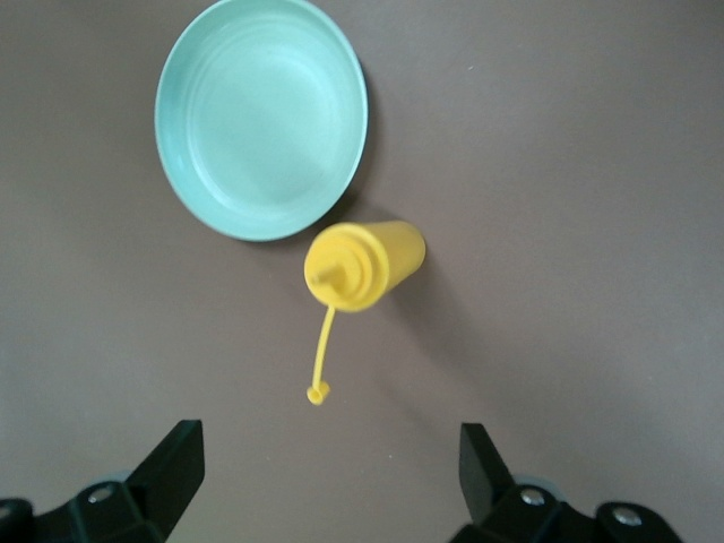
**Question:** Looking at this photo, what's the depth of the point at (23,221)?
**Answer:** 489 millimetres

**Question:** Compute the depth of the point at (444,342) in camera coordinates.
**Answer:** 367 millimetres

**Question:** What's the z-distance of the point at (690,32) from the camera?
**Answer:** 290 millimetres

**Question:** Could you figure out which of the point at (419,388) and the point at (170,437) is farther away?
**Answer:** the point at (419,388)

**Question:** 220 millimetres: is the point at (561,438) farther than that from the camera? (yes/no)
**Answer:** yes

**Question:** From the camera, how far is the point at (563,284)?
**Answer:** 334 millimetres

